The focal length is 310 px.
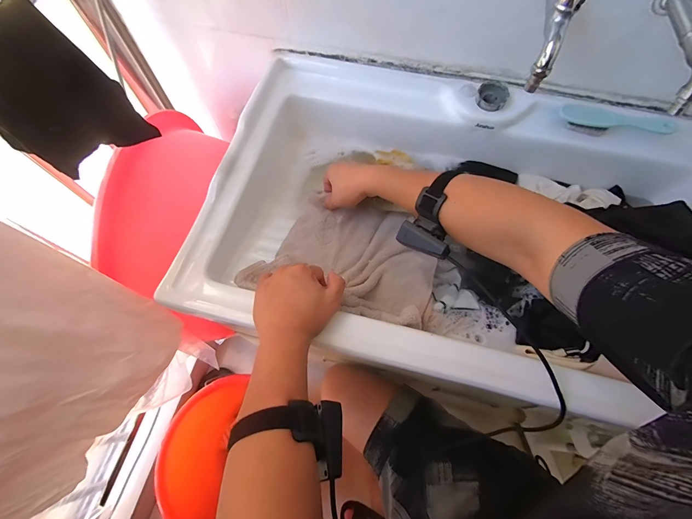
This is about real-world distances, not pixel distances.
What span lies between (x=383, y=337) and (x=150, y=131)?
17.91 inches

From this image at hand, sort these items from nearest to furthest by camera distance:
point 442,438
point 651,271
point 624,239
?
point 651,271 < point 624,239 < point 442,438

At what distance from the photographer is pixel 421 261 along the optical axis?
0.52 metres

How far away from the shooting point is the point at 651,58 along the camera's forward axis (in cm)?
46.8

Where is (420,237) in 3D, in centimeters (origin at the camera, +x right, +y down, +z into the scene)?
(9.9, -2.9, 41.4)

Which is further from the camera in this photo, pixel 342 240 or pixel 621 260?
pixel 342 240

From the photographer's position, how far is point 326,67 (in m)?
0.58

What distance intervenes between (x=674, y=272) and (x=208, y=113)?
0.94 meters

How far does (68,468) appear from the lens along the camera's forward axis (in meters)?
0.44

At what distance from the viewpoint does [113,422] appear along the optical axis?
18.30 inches

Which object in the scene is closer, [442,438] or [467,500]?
[467,500]

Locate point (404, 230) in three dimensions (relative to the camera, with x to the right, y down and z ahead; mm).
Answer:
(80, -40, 428)

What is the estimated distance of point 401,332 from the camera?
16.08 inches

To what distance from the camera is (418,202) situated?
16.18 inches

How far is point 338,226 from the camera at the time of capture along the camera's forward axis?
1.809 ft

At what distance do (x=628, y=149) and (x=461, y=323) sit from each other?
0.41 metres

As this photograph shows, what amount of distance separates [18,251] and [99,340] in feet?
0.45

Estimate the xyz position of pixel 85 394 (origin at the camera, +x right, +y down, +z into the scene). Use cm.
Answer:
(-34.6, 17.9, 41.8)

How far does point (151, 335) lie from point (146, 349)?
0.067ft

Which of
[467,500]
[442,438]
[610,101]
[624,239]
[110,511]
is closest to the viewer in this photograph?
[624,239]

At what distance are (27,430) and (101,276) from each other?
19.0cm

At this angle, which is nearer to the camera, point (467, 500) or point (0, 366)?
point (0, 366)

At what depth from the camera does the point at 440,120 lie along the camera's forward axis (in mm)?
553
